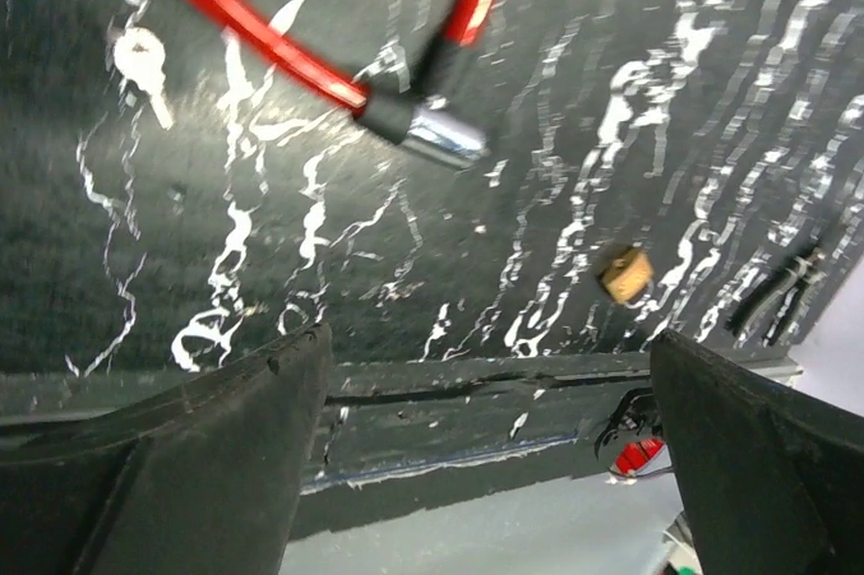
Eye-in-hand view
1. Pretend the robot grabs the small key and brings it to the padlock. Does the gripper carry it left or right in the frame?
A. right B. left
A
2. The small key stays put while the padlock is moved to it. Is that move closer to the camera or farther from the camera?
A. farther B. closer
B
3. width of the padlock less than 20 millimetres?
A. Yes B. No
B
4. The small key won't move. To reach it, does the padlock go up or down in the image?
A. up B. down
A
